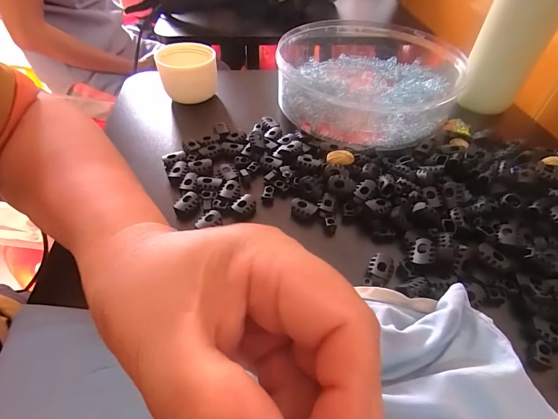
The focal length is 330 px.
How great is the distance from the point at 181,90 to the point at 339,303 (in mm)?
360

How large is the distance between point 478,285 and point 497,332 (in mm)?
36

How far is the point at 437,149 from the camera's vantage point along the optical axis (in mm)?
310

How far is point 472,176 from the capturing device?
0.276 m

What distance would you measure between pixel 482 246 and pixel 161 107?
1.471ft

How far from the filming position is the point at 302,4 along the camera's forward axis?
1.861ft

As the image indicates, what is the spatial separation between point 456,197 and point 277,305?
22.0 cm

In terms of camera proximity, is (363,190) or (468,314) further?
(363,190)

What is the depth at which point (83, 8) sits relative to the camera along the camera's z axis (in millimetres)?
726

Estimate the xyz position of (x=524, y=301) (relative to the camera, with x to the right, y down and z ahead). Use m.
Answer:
(0.162, 0.061, 0.214)

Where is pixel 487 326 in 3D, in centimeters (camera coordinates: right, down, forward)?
(12.3, 6.9, 19.1)

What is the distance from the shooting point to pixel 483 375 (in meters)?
0.171

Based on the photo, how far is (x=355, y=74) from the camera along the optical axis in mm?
410

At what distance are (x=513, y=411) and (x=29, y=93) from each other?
14.14 inches

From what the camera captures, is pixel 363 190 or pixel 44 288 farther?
pixel 363 190

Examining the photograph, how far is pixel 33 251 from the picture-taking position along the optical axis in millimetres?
612

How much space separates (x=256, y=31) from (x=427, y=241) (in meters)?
0.474

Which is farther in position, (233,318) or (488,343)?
(488,343)

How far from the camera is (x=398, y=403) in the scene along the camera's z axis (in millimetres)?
165

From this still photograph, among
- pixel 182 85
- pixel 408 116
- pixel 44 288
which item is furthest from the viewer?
pixel 182 85

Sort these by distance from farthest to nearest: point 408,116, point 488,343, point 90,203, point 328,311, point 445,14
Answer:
point 445,14
point 408,116
point 488,343
point 90,203
point 328,311

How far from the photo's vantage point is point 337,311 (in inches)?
3.45

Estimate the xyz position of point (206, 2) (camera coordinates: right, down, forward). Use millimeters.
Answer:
(-143, -411, 642)
